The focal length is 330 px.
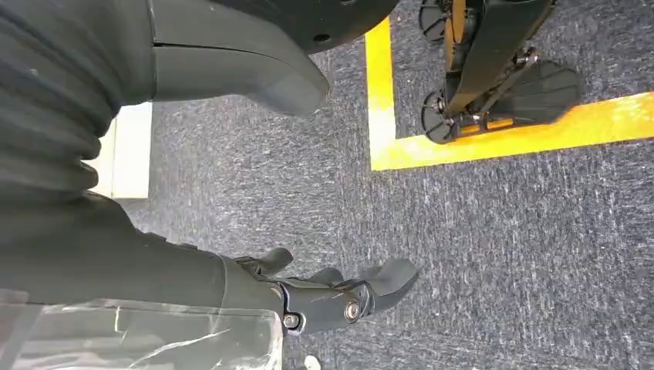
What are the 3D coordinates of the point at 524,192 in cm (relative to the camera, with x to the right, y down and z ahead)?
(32.4, 0.8, 54.6)

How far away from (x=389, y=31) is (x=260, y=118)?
0.429 meters

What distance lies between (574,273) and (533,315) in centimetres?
9.4

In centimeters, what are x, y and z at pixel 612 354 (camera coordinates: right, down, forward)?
(40.8, 23.9, 47.3)

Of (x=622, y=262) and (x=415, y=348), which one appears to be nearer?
(x=622, y=262)

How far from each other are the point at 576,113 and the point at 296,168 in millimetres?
588

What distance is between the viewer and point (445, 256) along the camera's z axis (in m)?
0.623

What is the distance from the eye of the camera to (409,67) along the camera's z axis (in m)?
0.680

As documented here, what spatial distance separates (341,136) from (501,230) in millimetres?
393

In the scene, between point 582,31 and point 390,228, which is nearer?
point 582,31

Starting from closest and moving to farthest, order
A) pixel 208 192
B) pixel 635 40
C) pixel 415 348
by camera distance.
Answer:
1. pixel 635 40
2. pixel 415 348
3. pixel 208 192

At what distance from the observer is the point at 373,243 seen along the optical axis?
719 mm

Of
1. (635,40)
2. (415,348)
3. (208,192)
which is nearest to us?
(635,40)

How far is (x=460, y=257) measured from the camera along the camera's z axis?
1.993 feet

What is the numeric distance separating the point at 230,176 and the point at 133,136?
0.631m

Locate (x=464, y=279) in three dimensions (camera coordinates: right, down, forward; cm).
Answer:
(24.8, 16.6, 60.0)

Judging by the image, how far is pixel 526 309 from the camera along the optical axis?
0.539 m

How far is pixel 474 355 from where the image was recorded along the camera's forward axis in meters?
0.586

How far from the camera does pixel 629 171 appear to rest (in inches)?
18.33

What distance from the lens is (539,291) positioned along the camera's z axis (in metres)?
0.529

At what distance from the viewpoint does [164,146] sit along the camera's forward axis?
1.273 metres

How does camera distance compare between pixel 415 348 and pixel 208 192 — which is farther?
pixel 208 192

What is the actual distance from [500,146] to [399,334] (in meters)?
0.414
